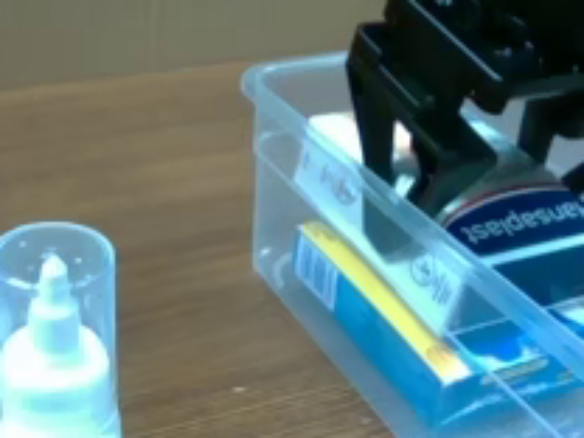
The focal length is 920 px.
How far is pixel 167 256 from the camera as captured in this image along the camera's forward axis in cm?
45.6

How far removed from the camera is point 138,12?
63.2cm

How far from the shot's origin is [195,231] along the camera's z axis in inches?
18.89

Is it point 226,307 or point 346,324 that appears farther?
point 226,307

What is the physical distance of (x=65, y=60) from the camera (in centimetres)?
62.3

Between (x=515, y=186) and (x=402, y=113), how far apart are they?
0.222ft

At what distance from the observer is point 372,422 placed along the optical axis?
0.373m

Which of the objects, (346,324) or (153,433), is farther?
(346,324)

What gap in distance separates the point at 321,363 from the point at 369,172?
0.098 meters

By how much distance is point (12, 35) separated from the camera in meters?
0.593

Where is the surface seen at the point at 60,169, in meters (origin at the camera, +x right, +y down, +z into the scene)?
(-0.136, -0.029, 0.521)

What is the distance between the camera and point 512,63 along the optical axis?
0.316m

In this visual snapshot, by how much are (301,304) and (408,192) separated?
0.102 m

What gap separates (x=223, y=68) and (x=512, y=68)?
0.391m

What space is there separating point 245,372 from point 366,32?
0.488 feet

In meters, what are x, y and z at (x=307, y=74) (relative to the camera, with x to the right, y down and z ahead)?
(0.006, -0.066, 0.419)

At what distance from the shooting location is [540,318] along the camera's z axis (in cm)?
26.9

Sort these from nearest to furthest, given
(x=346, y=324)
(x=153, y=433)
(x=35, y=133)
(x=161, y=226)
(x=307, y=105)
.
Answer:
(x=153, y=433) → (x=346, y=324) → (x=307, y=105) → (x=161, y=226) → (x=35, y=133)

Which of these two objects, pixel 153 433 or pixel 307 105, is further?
pixel 307 105

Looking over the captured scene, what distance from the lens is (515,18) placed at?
325mm

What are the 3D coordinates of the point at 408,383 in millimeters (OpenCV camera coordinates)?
(41, 60, 349)

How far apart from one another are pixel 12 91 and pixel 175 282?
0.820 feet

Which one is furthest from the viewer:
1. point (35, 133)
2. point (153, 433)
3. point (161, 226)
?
point (35, 133)
